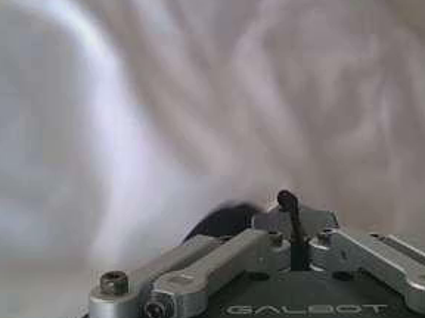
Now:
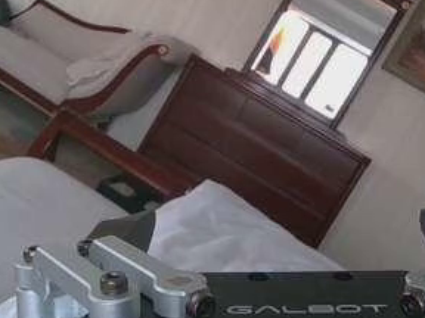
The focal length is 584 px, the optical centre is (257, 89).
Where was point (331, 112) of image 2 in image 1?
out of view
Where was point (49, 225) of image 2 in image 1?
out of view
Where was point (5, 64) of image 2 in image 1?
out of view
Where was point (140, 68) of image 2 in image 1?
out of view
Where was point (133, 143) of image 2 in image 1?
out of view
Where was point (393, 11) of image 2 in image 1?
out of view
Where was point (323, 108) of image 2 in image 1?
out of view
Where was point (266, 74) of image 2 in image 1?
out of view
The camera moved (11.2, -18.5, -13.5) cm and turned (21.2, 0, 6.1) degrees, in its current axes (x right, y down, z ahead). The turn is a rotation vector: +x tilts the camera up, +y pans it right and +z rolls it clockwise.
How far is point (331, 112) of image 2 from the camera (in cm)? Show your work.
Same point in image 1: out of view, so can't triangulate
Depth ~ 364.4 cm
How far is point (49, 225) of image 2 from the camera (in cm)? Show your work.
Same point in image 1: out of view, so can't triangulate
Depth ~ 135.0 cm
